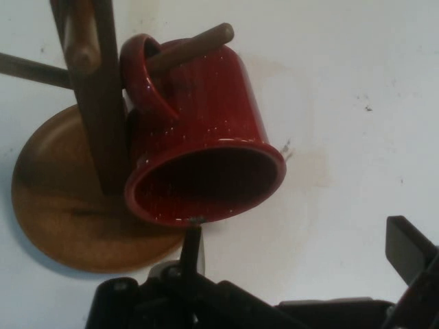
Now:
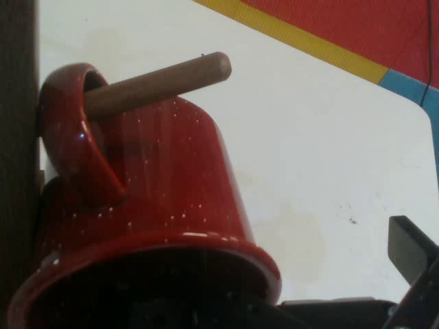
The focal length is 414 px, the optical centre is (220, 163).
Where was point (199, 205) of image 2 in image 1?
[225, 121]
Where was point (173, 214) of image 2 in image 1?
[209, 128]
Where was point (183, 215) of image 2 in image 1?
[215, 128]
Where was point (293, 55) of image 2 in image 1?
out of view
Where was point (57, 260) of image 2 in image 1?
[147, 160]
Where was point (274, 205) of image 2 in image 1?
[299, 104]
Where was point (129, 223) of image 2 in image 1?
[184, 136]
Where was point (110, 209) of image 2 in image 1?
[171, 128]
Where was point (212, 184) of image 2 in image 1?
[233, 105]
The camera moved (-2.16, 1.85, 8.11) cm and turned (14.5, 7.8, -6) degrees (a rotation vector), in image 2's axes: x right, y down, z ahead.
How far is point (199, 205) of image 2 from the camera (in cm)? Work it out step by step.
Match in image 1: (225, 121)
Lens distortion: small
Without the rotation = (225, 121) rotated by (-14.5, -7.8, 6) degrees = (167, 224)
Shift in x = 167 − 199 = -32 px
Pixels from centre = 167 − 220 = -53 px
Depth = (focal length × move right − pixels from centre × move ahead) / shift = (414 × (-2.16) − (-53) × 8.11) / (-32) = (-894.24 − (-429.83)) / (-32) = -464.41 / (-32) = 14.5 cm
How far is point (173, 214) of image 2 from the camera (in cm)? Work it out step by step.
Match in image 1: (209, 128)
Lens distortion: small
Without the rotation = (209, 128) rotated by (-14.5, -7.8, 6) degrees = (150, 230)
Shift in x = 150 − 173 = -23 px
Pixels from centre = 150 − 220 = -70 px
Depth = (focal length × move right − pixels from centre × move ahead) / shift = (414 × (-2.16) − (-70) × 8.11) / (-23) = (-894.24 − (-567.7)) / (-23) = -326.54 / (-23) = 14.2 cm
